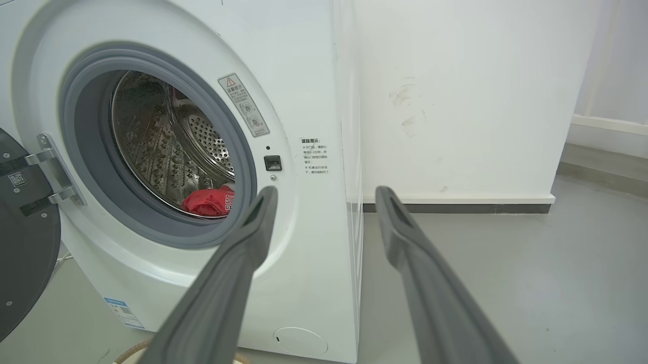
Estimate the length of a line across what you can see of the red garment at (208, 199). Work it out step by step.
Real size ≈ 5.7 cm
Opposite edges: (208, 189), (208, 216)
Size in pixels = 216 - 189 = 27 px
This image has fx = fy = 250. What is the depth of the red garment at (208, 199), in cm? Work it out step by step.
Distance = focal length · real size / size in pixels = 250 · 5.7 / 27 = 52.8 cm
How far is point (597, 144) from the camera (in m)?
1.176
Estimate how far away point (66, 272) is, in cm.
90.3
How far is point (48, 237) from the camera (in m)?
0.414
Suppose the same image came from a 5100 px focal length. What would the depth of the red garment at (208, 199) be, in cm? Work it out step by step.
Distance = focal length · real size / size in pixels = 5100 · 5.7 / 27 = 1076.7 cm
